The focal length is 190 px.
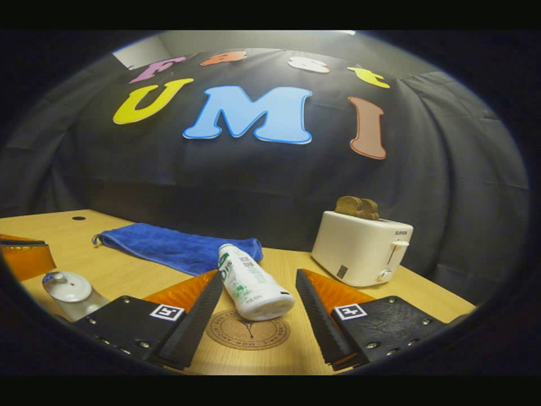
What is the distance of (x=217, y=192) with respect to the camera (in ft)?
1.685

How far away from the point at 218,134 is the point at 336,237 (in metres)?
0.445

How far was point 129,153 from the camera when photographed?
0.524m

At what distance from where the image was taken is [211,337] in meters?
0.123

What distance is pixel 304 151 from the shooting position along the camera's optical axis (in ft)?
1.644

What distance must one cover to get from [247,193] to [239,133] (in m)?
0.201

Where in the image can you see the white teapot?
(70,294)

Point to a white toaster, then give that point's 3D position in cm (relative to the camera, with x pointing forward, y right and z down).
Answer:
[360, 248], at (27.8, 15.4, 8.0)

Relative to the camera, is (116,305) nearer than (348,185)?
Yes

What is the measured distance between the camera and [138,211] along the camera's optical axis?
0.530 meters

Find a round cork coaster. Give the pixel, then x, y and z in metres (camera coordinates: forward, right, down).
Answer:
[248,333], at (0.139, -0.016, 0.145)

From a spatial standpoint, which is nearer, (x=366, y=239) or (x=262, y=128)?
(x=366, y=239)

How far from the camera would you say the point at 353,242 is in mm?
299

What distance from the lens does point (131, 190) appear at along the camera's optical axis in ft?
1.729

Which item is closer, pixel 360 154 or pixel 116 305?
pixel 116 305

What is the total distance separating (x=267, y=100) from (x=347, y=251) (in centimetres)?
52.0

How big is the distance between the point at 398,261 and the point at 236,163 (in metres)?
0.474

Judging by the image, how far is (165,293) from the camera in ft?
0.288

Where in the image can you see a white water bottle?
[251,282]

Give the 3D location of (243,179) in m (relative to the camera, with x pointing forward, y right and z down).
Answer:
(0.509, -0.074, -0.077)

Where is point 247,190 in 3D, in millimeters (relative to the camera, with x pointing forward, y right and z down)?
(510, -63, -41)
